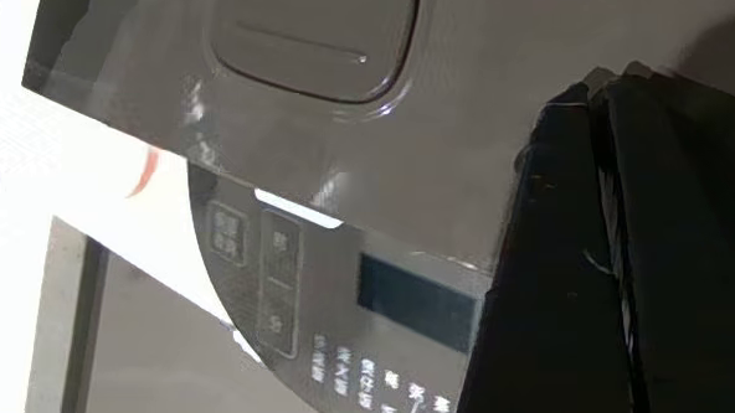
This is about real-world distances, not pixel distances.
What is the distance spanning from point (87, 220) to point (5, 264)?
0.532 feet

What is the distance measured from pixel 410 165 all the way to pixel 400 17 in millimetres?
29

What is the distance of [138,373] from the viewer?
975 millimetres

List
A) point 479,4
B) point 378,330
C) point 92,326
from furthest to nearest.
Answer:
point 92,326 → point 378,330 → point 479,4

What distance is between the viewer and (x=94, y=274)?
885 mm

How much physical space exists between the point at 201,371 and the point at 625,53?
0.97 meters

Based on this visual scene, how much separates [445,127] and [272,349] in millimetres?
141

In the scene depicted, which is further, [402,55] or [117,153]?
[117,153]

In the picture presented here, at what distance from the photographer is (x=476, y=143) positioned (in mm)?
143

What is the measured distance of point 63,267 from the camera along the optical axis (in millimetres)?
857

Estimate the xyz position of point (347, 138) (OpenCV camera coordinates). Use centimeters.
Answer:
(-0.4, -1.4, 16.8)

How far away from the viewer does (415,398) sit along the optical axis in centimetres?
22.5

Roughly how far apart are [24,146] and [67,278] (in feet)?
0.44

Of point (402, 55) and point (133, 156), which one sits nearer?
point (402, 55)

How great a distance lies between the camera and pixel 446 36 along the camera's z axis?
146mm

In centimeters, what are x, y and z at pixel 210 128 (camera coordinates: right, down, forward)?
(-3.6, -1.9, 20.1)

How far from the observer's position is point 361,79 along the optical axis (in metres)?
0.16

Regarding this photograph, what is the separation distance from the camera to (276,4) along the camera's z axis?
0.18 m

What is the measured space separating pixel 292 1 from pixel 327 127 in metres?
0.03

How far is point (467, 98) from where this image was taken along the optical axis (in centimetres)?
14.4

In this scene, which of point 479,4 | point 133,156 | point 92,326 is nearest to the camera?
point 479,4

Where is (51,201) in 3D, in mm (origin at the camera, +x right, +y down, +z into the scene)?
(-280, -7, 809)

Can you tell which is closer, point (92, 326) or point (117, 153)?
point (117, 153)
